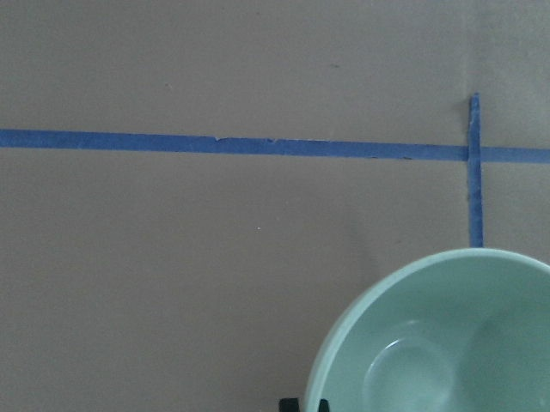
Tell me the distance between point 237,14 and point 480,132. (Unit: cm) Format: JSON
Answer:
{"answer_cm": 17}
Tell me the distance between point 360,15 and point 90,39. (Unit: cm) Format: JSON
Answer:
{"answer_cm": 16}
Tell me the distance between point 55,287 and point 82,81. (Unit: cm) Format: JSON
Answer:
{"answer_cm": 11}
